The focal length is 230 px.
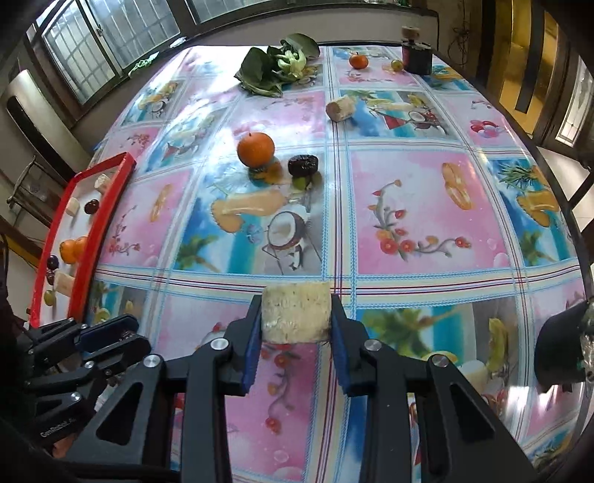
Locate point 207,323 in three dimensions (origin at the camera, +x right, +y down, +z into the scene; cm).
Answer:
(-6.3, 5.6, 15.0)

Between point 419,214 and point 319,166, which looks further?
point 319,166

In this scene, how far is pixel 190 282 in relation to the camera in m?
0.168

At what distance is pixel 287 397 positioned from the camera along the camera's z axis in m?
0.117

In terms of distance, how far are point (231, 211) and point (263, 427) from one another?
171 mm

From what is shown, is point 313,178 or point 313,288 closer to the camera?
point 313,288

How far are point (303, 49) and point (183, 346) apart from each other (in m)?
0.509

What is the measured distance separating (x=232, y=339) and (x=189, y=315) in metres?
0.092

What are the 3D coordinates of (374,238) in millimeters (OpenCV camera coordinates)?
(56, -5, 154)

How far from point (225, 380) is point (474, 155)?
269 mm

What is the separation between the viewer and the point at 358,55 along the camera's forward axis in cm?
28.6

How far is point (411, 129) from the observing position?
0.657 feet

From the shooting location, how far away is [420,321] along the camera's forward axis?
12.1 cm

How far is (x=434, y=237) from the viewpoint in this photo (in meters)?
0.143

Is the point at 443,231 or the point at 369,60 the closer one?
the point at 443,231

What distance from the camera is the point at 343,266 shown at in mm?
149

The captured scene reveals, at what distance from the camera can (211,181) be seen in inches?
8.64

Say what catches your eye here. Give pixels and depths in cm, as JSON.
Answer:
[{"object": "date", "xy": [304, 165], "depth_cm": 18.3}, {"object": "orange", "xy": [257, 149], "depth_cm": 19.0}]
